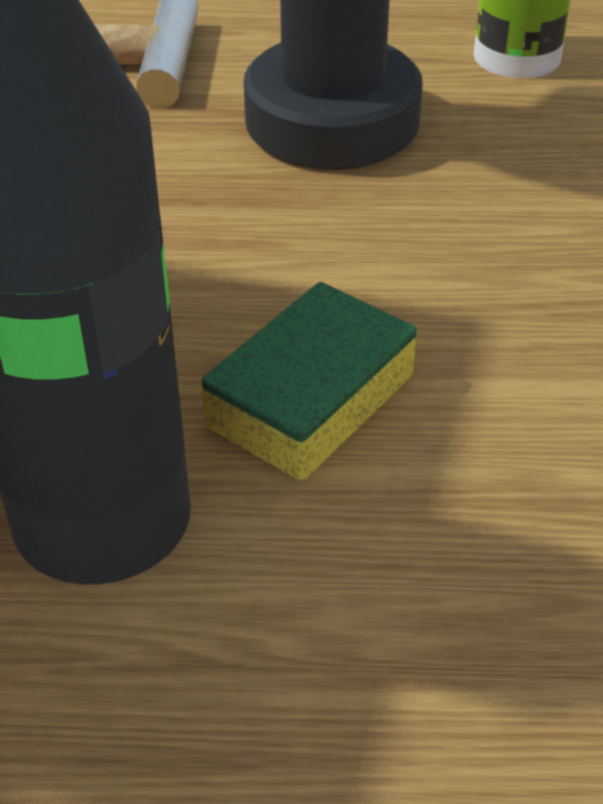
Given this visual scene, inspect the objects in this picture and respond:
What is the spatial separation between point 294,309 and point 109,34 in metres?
0.307

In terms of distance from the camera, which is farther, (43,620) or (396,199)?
(396,199)

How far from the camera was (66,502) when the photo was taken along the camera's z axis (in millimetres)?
441

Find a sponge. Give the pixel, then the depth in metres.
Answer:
[308, 378], 0.517 metres

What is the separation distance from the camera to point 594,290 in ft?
1.999

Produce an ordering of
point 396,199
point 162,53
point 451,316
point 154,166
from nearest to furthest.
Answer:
point 154,166 < point 451,316 < point 396,199 < point 162,53

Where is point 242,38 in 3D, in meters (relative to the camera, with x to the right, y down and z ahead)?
(-0.040, -0.247, 0.804)

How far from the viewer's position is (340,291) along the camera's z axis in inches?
22.05

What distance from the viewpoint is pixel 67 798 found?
41.1cm

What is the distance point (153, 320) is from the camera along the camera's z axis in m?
0.408

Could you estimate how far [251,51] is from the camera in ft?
2.593

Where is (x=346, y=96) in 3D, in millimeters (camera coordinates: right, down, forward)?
(26, -175, 678)

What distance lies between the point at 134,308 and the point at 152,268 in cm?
1.5

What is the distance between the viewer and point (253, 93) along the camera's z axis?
686 millimetres

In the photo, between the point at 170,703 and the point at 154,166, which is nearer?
the point at 154,166

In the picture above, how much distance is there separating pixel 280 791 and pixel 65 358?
167 mm

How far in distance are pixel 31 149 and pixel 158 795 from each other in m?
0.223

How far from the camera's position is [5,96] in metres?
0.336
